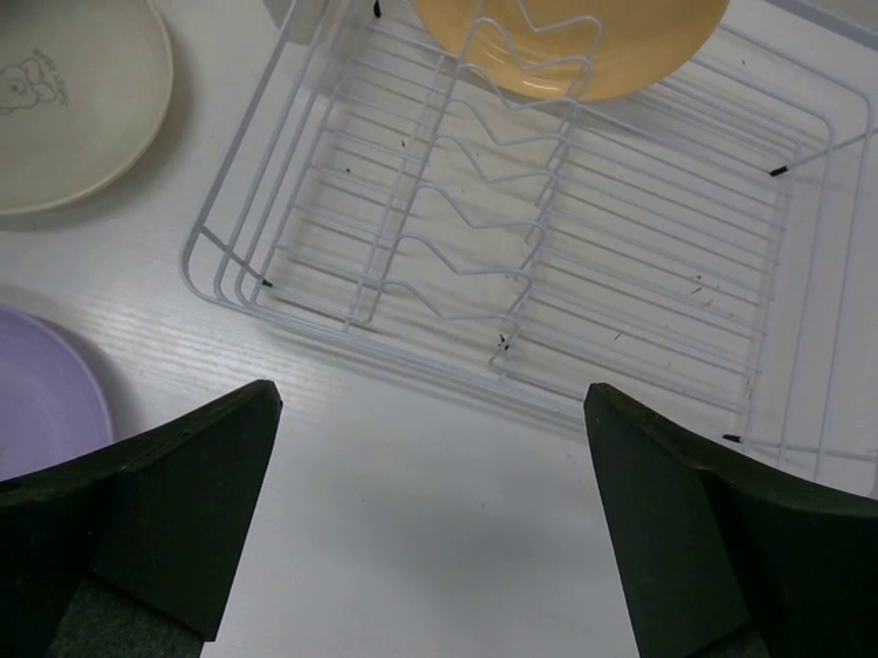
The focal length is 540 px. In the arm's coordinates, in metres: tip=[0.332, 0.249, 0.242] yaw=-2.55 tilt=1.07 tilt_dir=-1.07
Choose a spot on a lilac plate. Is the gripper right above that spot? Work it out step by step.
Lilac plate: pixel (52, 405)
Where the gripper would land: (393, 414)
Offset right in the image: about -0.207 m
Offset up in the image: about 0.003 m
Image right, in the arm's axes = (cos(yaw), sin(yaw)) = (cos(-2.55), sin(-2.55)) = (-0.830, -0.558)
Image up, in the arm's axes = (-sin(yaw), cos(yaw)) = (0.558, -0.830)
Move = offset right * image right + offset up * image up = -0.207 * (-0.830, -0.558) + 0.003 * (0.558, -0.830) = (0.173, 0.113) m
New position = tip + move = (0.332, 0.249) + (0.173, 0.113) = (0.505, 0.362) m
Distance to move = sqrt(0.173^2 + 0.113^2) = 0.207 m
Lined up (within 0.02 m)? 0.207 >= 0.02, so no
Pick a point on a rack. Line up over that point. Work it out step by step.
Rack: pixel (476, 239)
Where the gripper would land: (393, 414)
Offset right in the image: about 0.058 m
Offset up in the image: about 0.129 m
Image right, in the arm's axes = (cos(yaw), sin(yaw)) = (cos(-2.55), sin(-2.55)) = (-0.830, -0.558)
Image up, in the arm's axes = (-sin(yaw), cos(yaw)) = (0.558, -0.830)
Move = offset right * image right + offset up * image up = 0.058 * (-0.830, -0.558) + 0.129 * (0.558, -0.830) = (0.024, -0.139) m
New position = tip + move = (0.332, 0.249) + (0.024, -0.139) = (0.356, 0.110) m
Distance to move = sqrt(0.024^2 + (-0.139)^2) = 0.141 m
Lined up to begin with (within 0.02 m)? 0.141 >= 0.02, so no
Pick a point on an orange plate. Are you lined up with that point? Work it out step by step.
Orange plate: pixel (650, 37)
Where the gripper would land: (393, 414)
Offset right in the image: about 0.151 m
Offset up in the image: about 0.234 m
Image right, in the arm's axes = (cos(yaw), sin(yaw)) = (cos(-2.55), sin(-2.55)) = (-0.830, -0.558)
Image up, in the arm's axes = (-sin(yaw), cos(yaw)) = (0.558, -0.830)
Move = offset right * image right + offset up * image up = 0.151 * (-0.830, -0.558) + 0.234 * (0.558, -0.830) = (0.005, -0.278) m
New position = tip + move = (0.332, 0.249) + (0.005, -0.278) = (0.337, -0.029) m
Distance to move = sqrt(0.005^2 + (-0.278)^2) = 0.278 m
Lined up (within 0.02 m)? 0.278 >= 0.02, so no
